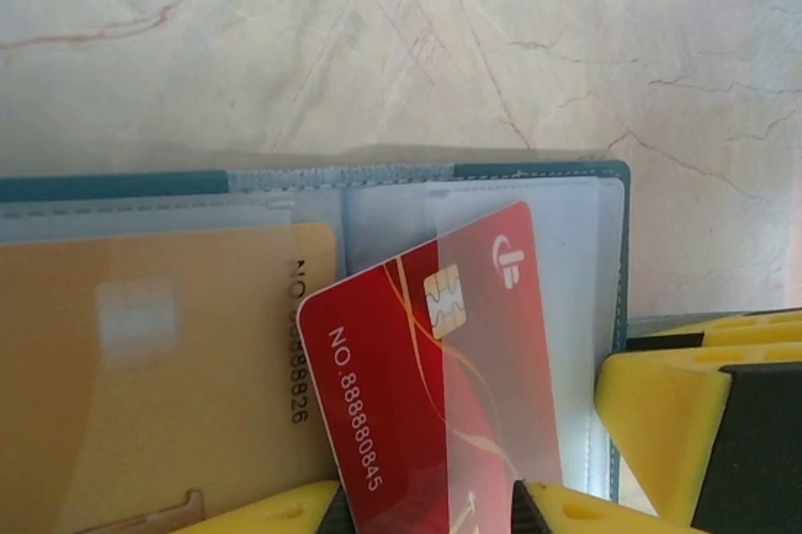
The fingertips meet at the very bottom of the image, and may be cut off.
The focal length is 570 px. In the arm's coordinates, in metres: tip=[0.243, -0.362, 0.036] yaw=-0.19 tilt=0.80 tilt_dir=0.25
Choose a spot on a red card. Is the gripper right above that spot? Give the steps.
Red card: at (438, 427)
Where the gripper would land: (419, 503)
Error right in the image ≈ 0.005 m
Error up in the image ≈ 0.012 m
Image right, in the arm's axes = (cos(yaw), sin(yaw)) = (cos(-0.19), sin(-0.19)) = (0.982, -0.189)
Image up, in the arm's axes = (-sin(yaw), cos(yaw)) = (0.189, 0.982)
Move = error right × image right + error up × image up = 0.005 × (0.982, -0.189) + 0.012 × (0.189, 0.982) = (0.007, 0.011) m
Goal = tip + move = (0.243, -0.362) + (0.007, 0.011) = (0.250, -0.351) m
Distance to move = √(0.007² + 0.011²) = 0.013 m
Lined up (within 0.02 m)? 0.013 < 0.02, so yes
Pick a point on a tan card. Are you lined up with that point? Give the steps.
Tan card: at (131, 381)
Where the gripper would land: (419, 503)
Error right in the image ≈ -0.039 m
Error up in the image ≈ 0.027 m
Image right, in the arm's axes = (cos(yaw), sin(yaw)) = (cos(-0.19), sin(-0.19)) = (0.982, -0.189)
Image up, in the arm's axes = (-sin(yaw), cos(yaw)) = (0.189, 0.982)
Move = error right × image right + error up × image up = -0.039 × (0.982, -0.189) + 0.027 × (0.189, 0.982) = (-0.033, 0.034) m
Goal = tip + move = (0.243, -0.362) + (-0.033, 0.034) = (0.210, -0.328) m
Distance to move = √((-0.033)² + 0.034²) = 0.047 m
Lined up (within 0.02 m)? 0.047 ≥ 0.02, so no
